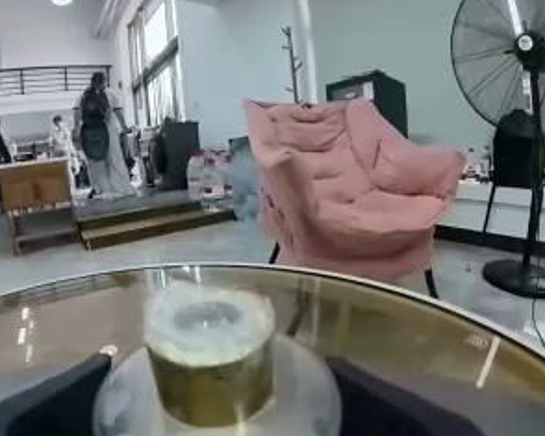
> Please tell me the depth of the spot at (123, 88) as seen from the camera. Reply in plain English.
6.2 m or so.
> Depth to the spot at (30, 190), please. Reply in plain English.
The depth is 1.8 m.
> How far is it from the spot at (410, 51) over to the spot at (123, 88)? Reply in plain English.
Best guess: 6.9 m.
> How far off is the spot at (362, 38) from whoever took this picture? Reply in plain English.
Its depth is about 2.3 m.
> The spot at (190, 106) is how far from the camera? Reply in plain English.
About 4.2 m from the camera.
> Let me know the depth of the spot at (410, 51). Reply in plain English.
Maybe 2.0 m.
> Now find how far the spot at (453, 132) is from the spot at (362, 38). Reply in plain English.
~1.1 m
